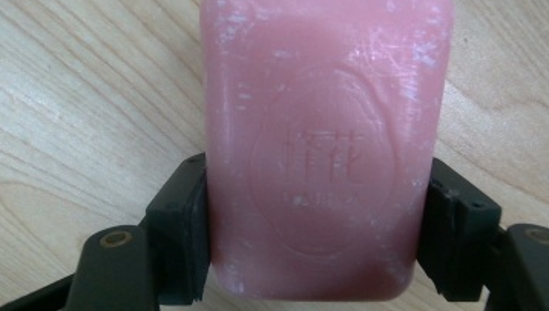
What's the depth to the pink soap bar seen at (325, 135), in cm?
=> 6.7 cm
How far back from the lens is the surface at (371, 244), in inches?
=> 2.9 in
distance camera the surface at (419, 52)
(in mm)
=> 63 mm
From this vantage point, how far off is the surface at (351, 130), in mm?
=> 67 mm
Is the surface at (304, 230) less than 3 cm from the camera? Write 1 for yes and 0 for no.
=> 0
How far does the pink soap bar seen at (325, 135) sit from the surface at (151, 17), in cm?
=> 6.0 cm
